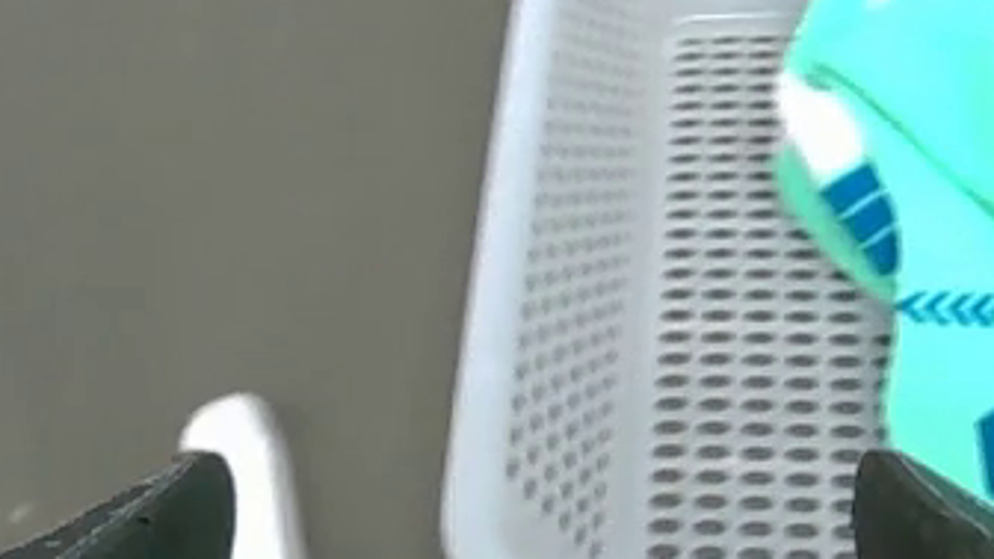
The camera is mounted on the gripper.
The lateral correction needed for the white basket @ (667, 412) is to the right.
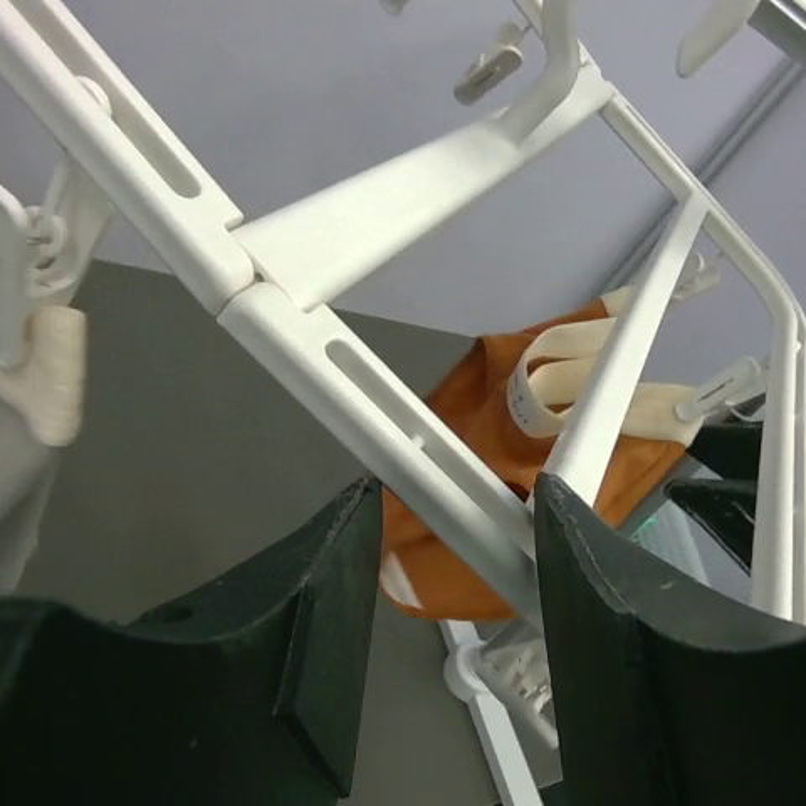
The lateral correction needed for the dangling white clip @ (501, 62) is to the right.
